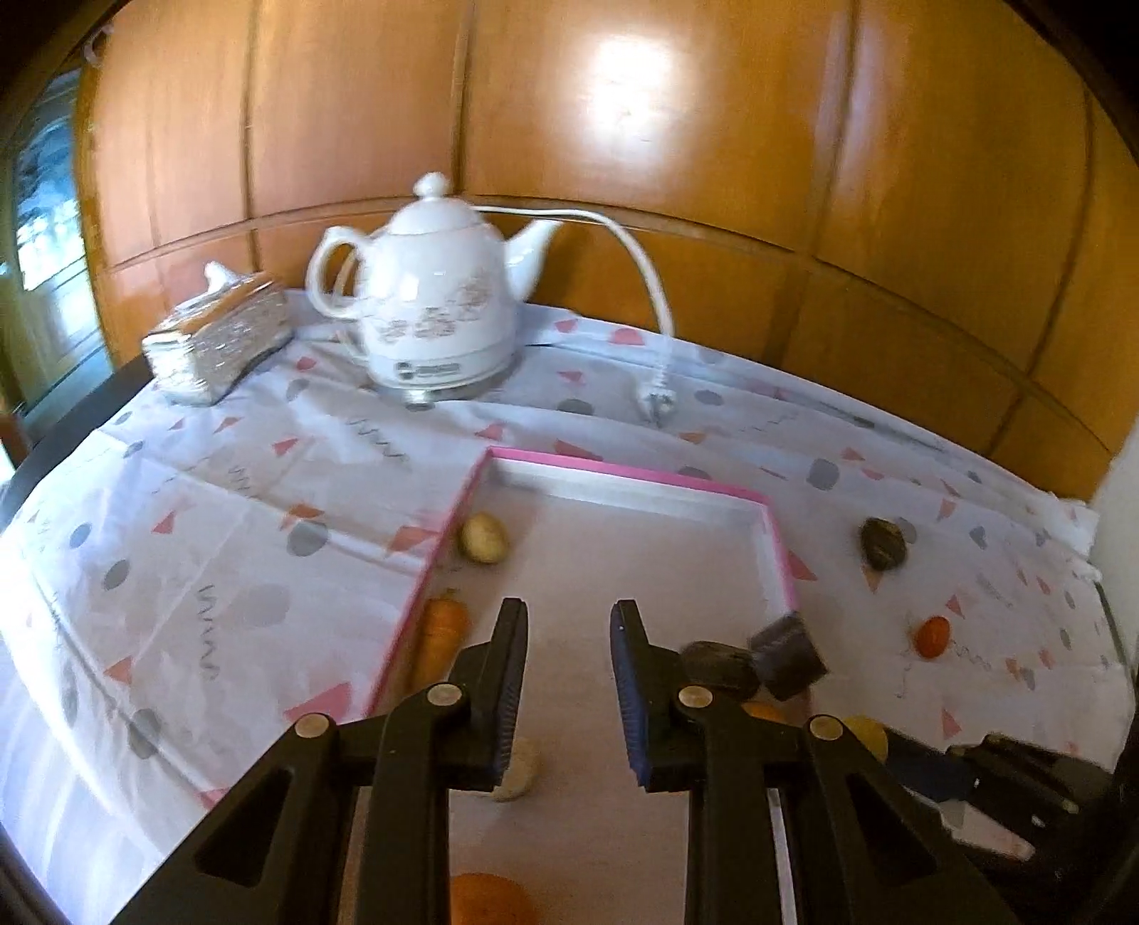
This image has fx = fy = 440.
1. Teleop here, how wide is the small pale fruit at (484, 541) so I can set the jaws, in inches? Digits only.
1.1
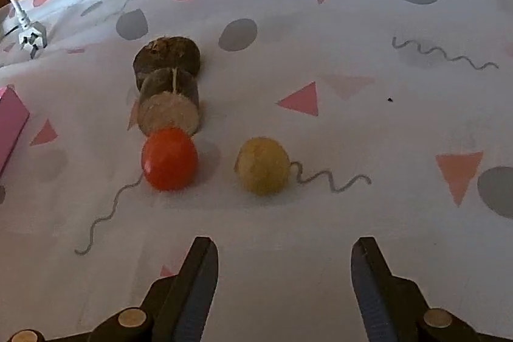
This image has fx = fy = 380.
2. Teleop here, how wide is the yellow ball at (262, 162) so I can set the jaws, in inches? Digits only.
0.9
